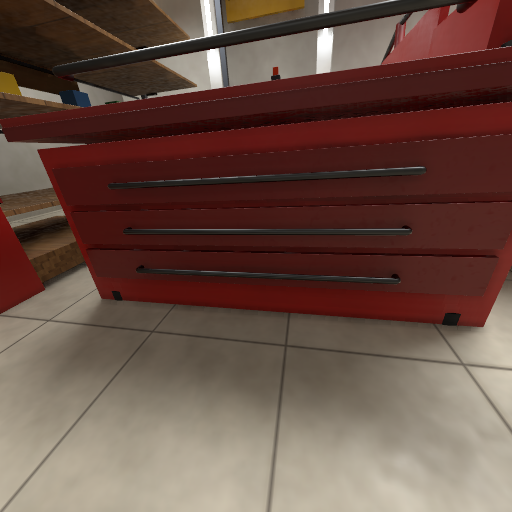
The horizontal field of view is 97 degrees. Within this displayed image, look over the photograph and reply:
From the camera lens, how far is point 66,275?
160.2cm

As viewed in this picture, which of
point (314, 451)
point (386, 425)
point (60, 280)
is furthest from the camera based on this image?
point (60, 280)

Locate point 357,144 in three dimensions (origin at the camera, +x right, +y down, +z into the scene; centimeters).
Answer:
(32.8, -36.1, 72.4)

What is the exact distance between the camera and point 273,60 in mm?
4223

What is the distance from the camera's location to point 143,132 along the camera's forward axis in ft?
3.049

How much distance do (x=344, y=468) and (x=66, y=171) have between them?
4.622 feet

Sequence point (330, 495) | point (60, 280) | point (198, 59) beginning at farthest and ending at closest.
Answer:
point (198, 59) → point (60, 280) → point (330, 495)

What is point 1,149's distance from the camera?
10.876 ft

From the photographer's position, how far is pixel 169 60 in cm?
455.6

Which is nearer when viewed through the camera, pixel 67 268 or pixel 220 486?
pixel 220 486

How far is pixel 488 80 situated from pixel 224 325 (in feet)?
3.751

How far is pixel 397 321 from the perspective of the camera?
96.6cm

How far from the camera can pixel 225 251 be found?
38.53 inches

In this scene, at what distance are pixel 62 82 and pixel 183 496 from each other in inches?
161.59

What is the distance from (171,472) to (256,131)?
39.65 inches

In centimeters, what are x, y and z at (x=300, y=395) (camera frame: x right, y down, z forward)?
(14.0, 43.9, 70.5)

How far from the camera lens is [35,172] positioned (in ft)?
12.264

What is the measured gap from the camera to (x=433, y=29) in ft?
5.676

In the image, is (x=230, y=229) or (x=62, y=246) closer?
(x=230, y=229)

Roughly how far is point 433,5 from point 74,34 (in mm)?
2842

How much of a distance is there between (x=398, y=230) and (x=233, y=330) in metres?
0.744

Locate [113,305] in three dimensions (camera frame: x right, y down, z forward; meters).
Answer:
(-0.778, 0.270, 1.223)

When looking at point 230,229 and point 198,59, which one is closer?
point 230,229
